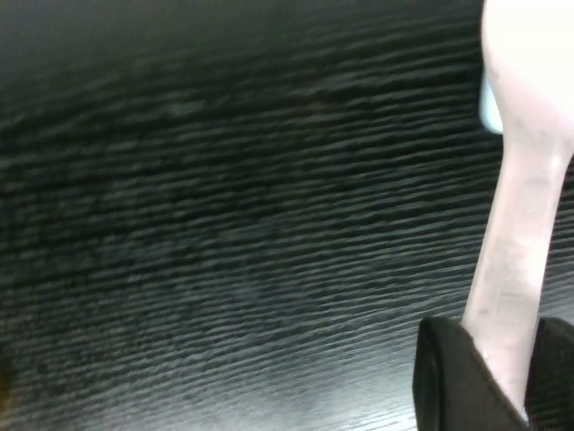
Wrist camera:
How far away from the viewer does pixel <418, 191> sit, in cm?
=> approximately 24.4 cm
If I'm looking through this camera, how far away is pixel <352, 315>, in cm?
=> approximately 24.3 cm
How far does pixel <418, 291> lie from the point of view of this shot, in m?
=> approximately 0.247 m
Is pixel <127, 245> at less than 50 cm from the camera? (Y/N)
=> Y
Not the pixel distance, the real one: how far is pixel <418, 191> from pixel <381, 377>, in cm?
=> approximately 8.6 cm
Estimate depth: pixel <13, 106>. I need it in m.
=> approximately 0.212 m
